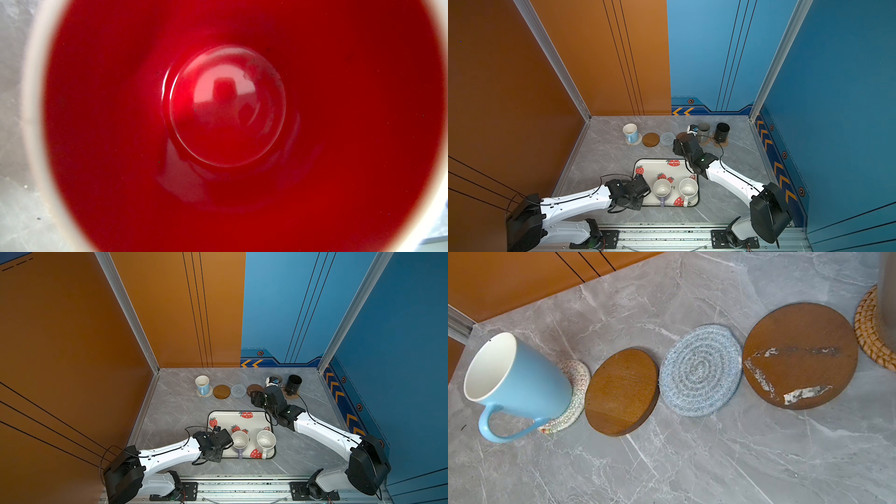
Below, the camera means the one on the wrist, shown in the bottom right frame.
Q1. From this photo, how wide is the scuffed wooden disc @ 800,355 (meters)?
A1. Around 0.109 meters, I'd say.

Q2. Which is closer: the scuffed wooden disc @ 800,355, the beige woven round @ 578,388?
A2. The scuffed wooden disc is nearer the lens.

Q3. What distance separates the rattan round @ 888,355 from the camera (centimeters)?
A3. It's about 27.4 centimeters away.

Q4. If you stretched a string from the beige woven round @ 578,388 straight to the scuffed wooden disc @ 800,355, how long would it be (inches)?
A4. Close to 11.6 inches.

